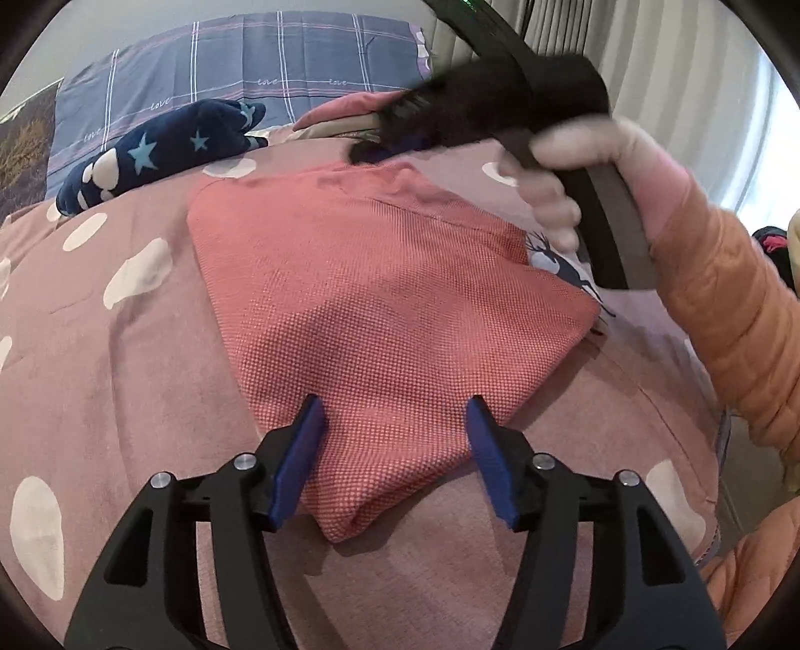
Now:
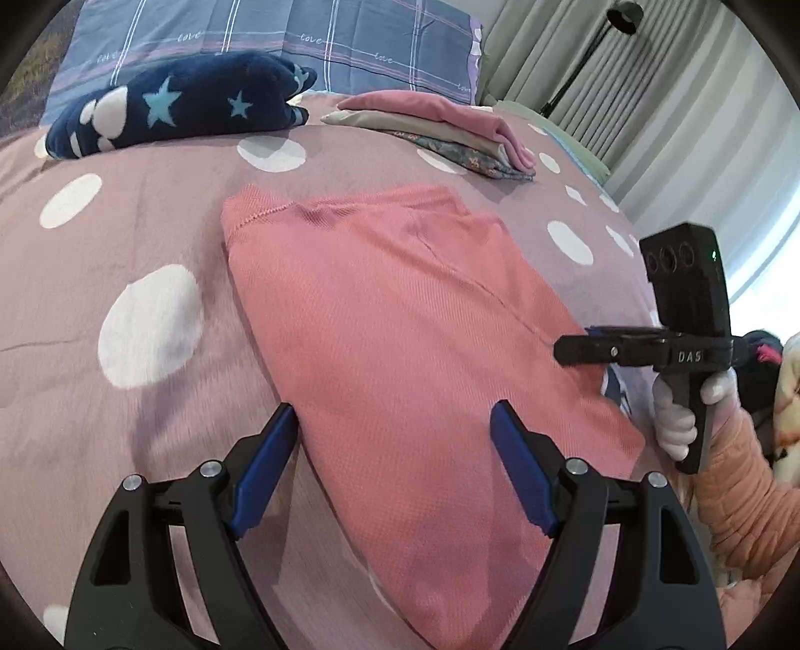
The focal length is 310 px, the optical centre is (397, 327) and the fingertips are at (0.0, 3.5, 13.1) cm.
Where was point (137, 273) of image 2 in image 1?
[131, 254]
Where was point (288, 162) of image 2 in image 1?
[242, 172]
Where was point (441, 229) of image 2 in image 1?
[355, 179]
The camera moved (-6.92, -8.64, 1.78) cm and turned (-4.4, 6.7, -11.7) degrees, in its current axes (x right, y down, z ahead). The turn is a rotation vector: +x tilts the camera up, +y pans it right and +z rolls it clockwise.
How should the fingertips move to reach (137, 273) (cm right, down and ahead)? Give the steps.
In image 1: (131, 254)
Lens distortion: too large to triangulate
Depth by eye ≈ 12.4 cm
Right of the camera ≈ -14.3 cm
Down from the camera ≈ -3.0 cm
From the fingertips = (right, down, depth) - fingertips = (-14.3, -3.0, 12.4) - (0.0, 3.5, 13.1) = (-14.3, -6.5, -0.7) cm
Would the fingertips close on that exact spot? no
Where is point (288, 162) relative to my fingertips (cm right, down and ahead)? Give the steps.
In image 1: (242, 172)
Lens distortion: too large to triangulate
Depth by eye ≈ 23.1 cm
Right of the camera ≈ -9.5 cm
Down from the camera ≈ -14.3 cm
From the fingertips = (right, down, depth) - fingertips = (-9.5, -14.3, 23.1) - (0.0, 3.5, 13.1) = (-9.5, -17.8, 10.0) cm
Would the fingertips close on that exact spot? no
